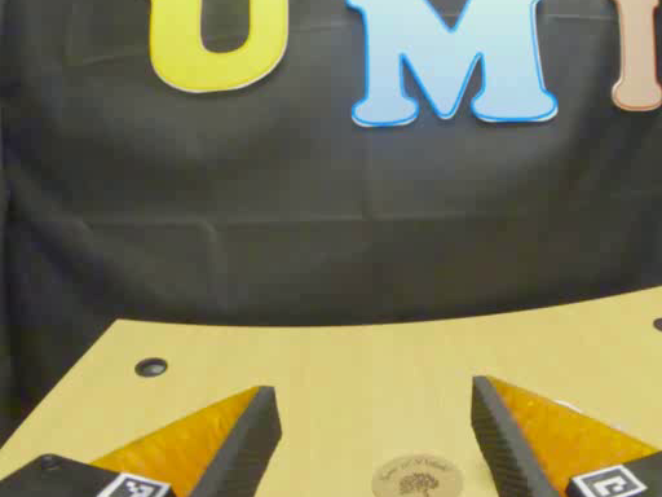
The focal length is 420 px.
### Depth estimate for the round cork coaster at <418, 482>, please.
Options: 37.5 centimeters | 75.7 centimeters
37.5 centimeters

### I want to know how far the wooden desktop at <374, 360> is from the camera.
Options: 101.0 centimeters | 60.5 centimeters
60.5 centimeters

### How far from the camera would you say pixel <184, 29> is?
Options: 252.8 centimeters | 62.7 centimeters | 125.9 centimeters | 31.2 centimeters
62.7 centimeters

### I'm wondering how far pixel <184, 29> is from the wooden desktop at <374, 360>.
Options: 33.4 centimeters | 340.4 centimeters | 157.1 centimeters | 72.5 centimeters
72.5 centimeters

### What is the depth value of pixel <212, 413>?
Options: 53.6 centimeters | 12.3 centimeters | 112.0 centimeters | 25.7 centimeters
12.3 centimeters

